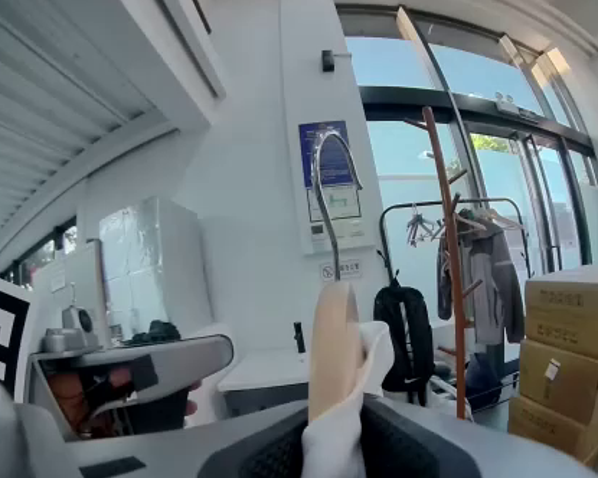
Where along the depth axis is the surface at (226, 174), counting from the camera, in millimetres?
1442 mm.

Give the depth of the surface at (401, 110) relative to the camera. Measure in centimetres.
174.5 cm.

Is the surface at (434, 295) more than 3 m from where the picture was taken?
No.

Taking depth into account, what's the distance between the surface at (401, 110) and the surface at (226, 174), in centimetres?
156.0 cm.

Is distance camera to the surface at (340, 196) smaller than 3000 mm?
Yes.

